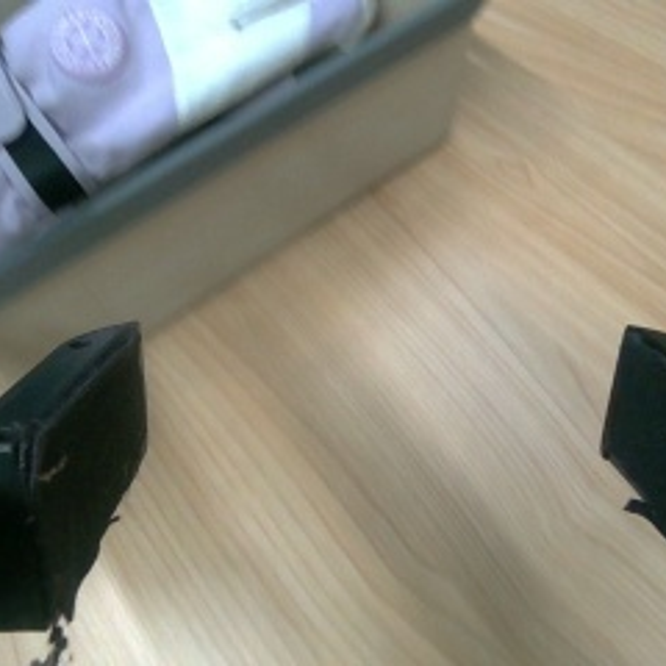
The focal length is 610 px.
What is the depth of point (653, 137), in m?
0.290
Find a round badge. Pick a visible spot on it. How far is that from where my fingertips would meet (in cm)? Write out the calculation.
Where the fingertips would meet: at (363, 367), depth ≈ 11.2 cm
Round badge: at (84, 34), depth ≈ 24.6 cm
Ahead = object depth - fingertip depth = 24.6 - 11.2 = 13.4 cm
Right of the fingertips ≈ -10.4 cm
Down from the fingertips ≈ -12.9 cm
Distance = √(ahead² + right² + down²) = √(13.4² + (-10.4)² + (-12.9)²) = 21.3 cm
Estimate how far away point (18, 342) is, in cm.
21.8
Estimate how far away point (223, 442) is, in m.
0.243
